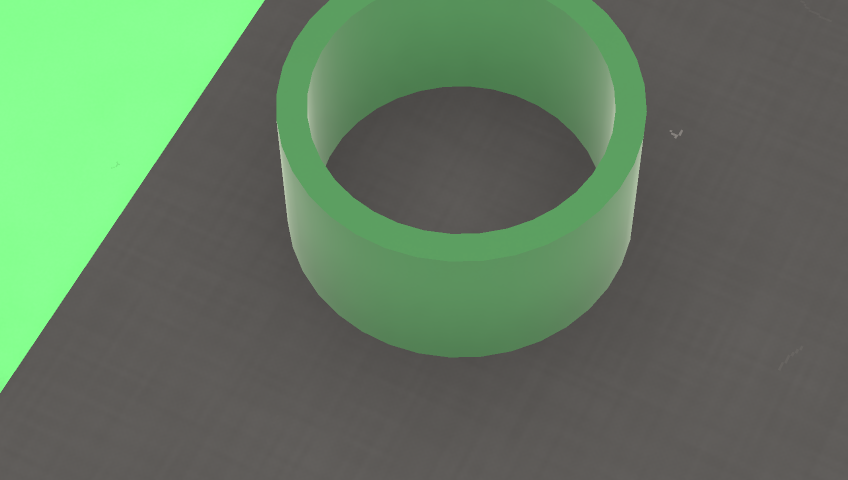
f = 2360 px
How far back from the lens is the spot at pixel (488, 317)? I'd say 58 cm.
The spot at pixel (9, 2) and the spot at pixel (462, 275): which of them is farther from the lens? Farther: the spot at pixel (9, 2)
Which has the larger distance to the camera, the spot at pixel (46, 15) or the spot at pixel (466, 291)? It would be the spot at pixel (46, 15).
